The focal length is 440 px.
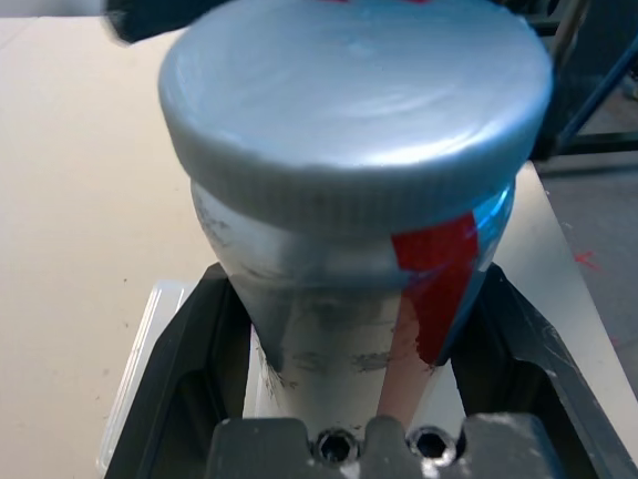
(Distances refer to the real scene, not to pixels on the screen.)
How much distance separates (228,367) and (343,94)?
0.212 feet

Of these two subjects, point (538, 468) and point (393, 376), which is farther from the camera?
point (393, 376)

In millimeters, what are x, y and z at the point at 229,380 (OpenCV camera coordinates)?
(-20, 32, 98)

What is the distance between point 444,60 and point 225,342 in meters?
0.070

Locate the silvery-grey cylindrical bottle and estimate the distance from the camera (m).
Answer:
(323,339), 0.084 m

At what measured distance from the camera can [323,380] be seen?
9.7cm

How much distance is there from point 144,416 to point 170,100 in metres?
0.055

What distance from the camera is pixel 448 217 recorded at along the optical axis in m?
0.063

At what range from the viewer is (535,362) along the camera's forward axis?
0.276ft

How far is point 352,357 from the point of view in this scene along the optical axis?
87 millimetres

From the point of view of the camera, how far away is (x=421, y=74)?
6.6 cm

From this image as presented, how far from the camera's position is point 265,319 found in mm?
88

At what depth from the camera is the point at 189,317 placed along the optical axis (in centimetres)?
9.7

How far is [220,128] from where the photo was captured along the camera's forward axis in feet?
0.201

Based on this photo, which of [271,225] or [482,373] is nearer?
[271,225]

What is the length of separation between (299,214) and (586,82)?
51 millimetres

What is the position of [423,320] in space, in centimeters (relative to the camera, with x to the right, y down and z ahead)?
(1.9, 1.5, 8.2)

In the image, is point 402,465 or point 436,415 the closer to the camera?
point 402,465
